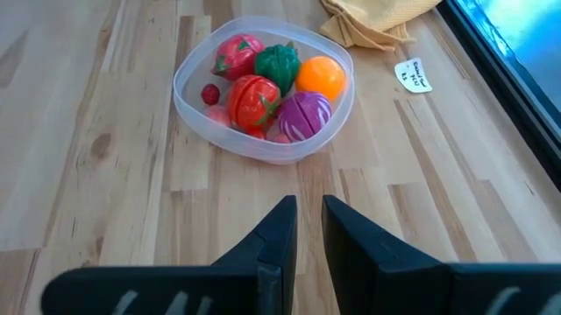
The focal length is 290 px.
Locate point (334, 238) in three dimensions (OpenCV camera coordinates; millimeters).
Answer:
(15, 24, 86)

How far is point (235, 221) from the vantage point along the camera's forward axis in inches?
10.28

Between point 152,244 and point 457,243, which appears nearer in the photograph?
point 152,244

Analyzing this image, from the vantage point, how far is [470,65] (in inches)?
15.86

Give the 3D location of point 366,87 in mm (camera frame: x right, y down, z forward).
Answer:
(104, -93, 365)

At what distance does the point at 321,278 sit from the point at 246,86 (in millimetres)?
187

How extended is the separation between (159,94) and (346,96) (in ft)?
0.717

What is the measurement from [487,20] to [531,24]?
0.303 feet

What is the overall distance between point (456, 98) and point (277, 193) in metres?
0.270

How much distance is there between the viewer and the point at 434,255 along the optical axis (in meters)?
0.258

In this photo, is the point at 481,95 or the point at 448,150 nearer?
the point at 448,150

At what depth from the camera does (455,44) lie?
0.426 meters

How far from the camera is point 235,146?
289 millimetres

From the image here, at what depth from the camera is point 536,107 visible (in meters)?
0.339

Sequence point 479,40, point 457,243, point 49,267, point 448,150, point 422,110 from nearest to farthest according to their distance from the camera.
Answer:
point 49,267
point 457,243
point 448,150
point 422,110
point 479,40

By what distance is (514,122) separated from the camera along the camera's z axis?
0.348 m

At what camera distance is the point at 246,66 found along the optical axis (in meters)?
0.311

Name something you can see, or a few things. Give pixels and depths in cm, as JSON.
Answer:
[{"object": "tiny cherry", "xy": [210, 93], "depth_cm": 31.4}]
